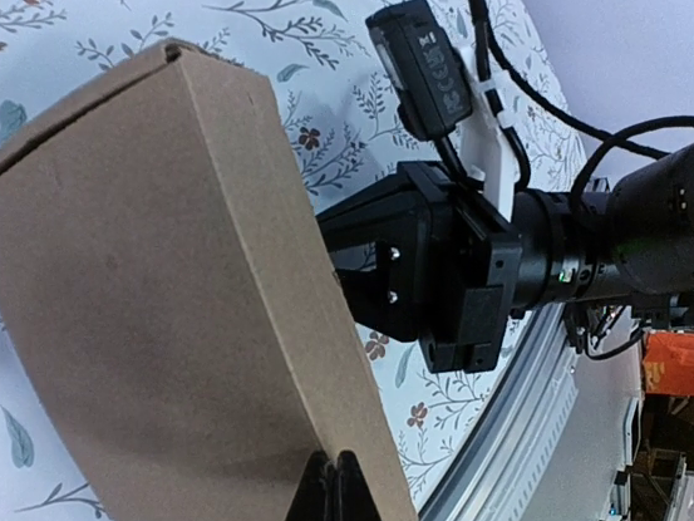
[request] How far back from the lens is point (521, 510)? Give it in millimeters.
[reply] 363 millimeters
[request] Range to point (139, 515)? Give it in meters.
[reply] 0.11 meters
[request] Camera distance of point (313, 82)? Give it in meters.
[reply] 0.23 meters
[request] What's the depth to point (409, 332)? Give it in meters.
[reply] 0.19 meters
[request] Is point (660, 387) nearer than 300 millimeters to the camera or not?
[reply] nope
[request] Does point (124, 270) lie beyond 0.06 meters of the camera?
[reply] yep
